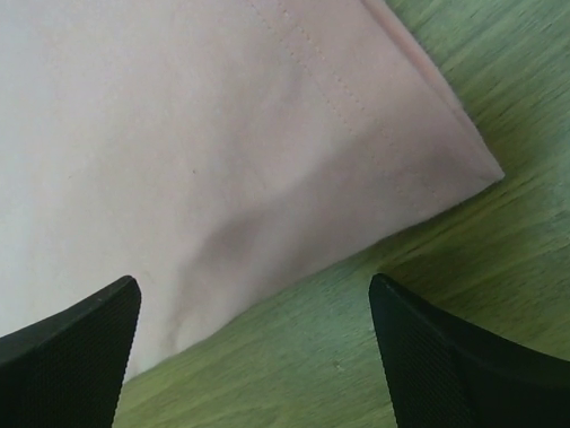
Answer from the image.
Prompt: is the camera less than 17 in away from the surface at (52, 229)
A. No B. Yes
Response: B

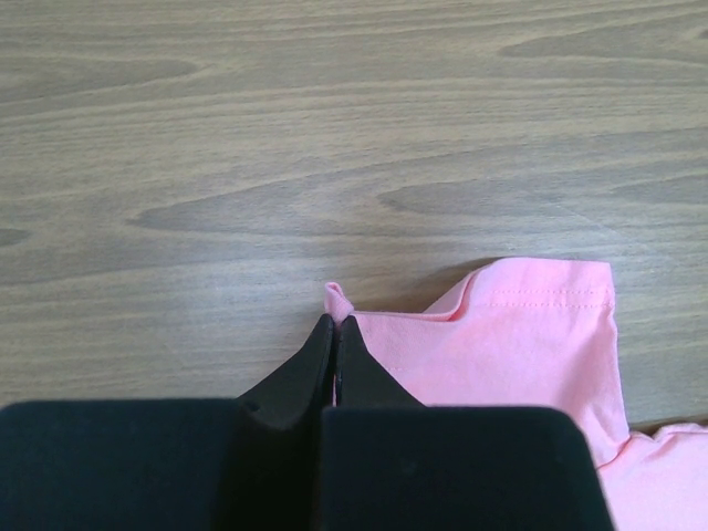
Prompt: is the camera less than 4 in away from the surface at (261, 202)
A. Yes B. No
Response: B

